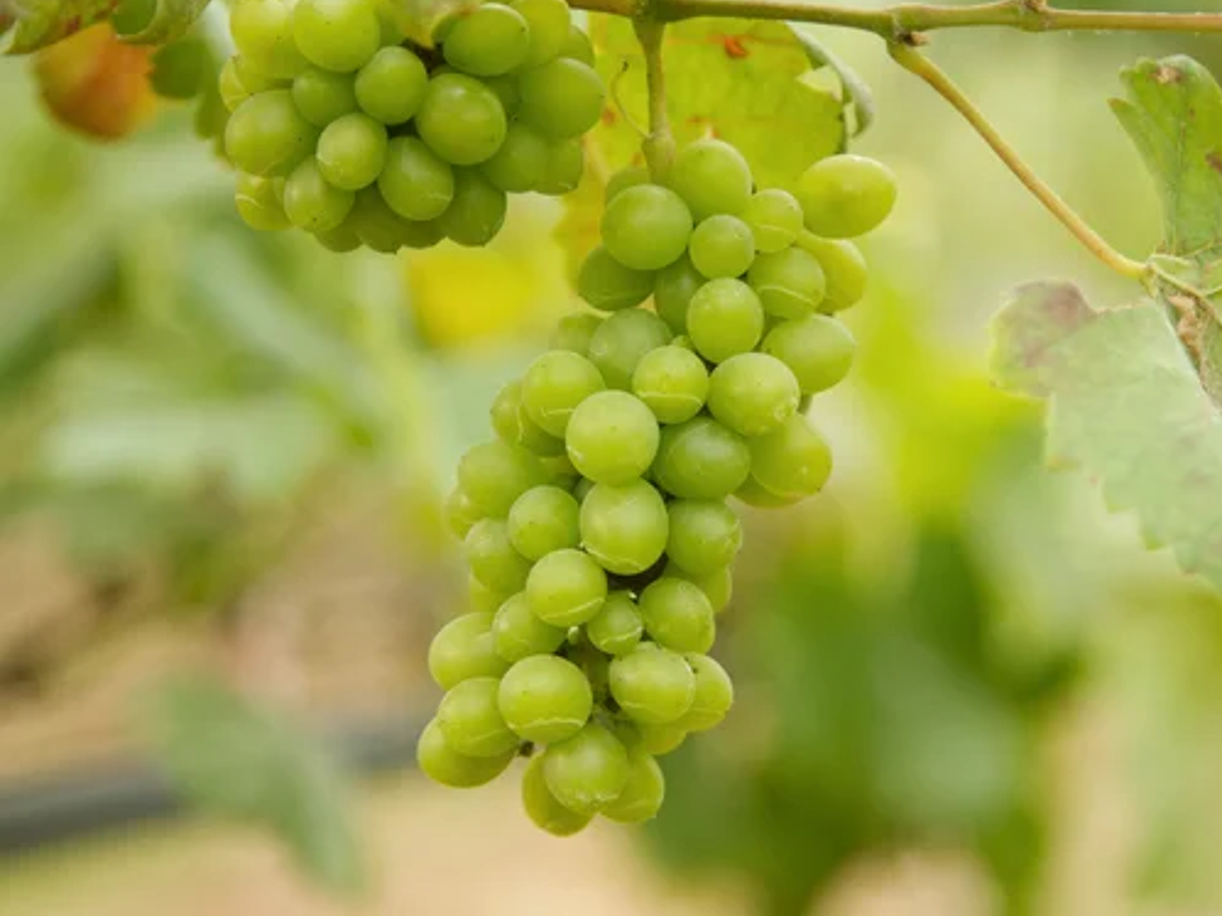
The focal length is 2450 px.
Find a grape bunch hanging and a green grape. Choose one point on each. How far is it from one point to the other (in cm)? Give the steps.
Grape bunch hanging: pixel (645, 478), depth ≈ 44.8 cm
Green grape: pixel (701, 459), depth ≈ 44.3 cm
Gap across the image ≈ 1.1 cm
Depth gap = 44.8 − 44.3 = 0.5 cm
Total distance = √(gap across the image² + depth gap²) = √(1.1² + 0.5²) = 1.2 cm
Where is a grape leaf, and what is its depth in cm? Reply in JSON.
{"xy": [1154, 439], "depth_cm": 41.8}
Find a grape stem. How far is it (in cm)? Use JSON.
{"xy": [1015, 160], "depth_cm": 47.6}
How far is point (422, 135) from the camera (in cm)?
44.4
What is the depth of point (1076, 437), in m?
0.420
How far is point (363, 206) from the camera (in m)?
0.452
